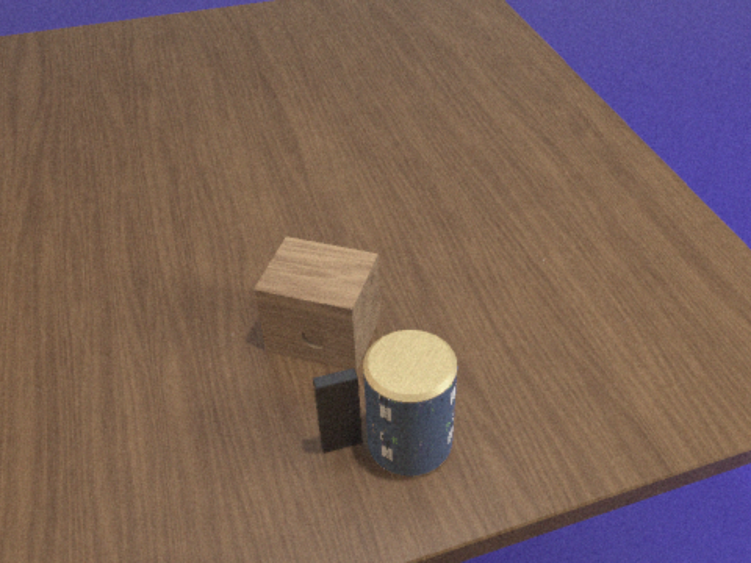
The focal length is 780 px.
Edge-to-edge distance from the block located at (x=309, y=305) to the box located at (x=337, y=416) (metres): 0.07
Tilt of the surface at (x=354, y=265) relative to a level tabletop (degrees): 0
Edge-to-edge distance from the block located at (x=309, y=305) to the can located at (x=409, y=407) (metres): 0.06
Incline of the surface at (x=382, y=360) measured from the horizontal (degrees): 0
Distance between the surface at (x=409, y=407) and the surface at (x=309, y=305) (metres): 0.16
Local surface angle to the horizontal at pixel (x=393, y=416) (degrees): 90
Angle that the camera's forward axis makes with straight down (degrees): 46
